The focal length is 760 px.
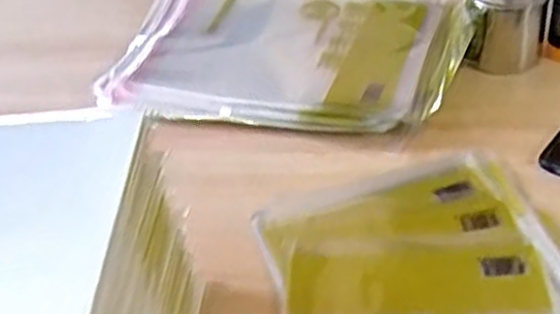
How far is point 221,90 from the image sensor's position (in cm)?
81.3

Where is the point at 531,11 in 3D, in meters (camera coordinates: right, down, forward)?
(0.268, -0.154, 0.804)

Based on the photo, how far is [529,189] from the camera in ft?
2.265

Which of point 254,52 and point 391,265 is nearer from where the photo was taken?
point 391,265

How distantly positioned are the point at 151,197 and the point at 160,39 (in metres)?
0.418

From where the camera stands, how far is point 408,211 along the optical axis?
0.700m

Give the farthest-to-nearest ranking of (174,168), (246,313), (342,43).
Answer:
1. (342,43)
2. (174,168)
3. (246,313)

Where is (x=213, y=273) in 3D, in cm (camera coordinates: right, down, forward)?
(-5.6, 9.9, 64.7)

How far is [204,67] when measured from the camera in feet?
2.803

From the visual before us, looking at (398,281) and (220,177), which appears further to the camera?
(220,177)

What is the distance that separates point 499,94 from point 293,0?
0.284 m

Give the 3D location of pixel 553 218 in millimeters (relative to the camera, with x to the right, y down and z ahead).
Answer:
(240, 54, 665)

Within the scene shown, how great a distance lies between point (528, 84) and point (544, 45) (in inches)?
2.09

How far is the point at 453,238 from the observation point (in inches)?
26.23

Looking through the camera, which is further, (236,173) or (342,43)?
(342,43)

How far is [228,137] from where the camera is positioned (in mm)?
766

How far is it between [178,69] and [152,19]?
13.1 cm

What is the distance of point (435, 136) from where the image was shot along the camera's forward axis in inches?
30.01

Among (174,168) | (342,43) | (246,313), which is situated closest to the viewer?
(246,313)

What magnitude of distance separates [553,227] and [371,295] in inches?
6.84

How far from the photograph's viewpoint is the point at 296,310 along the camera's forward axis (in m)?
0.621

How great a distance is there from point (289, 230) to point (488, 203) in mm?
183

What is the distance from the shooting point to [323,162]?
0.755m
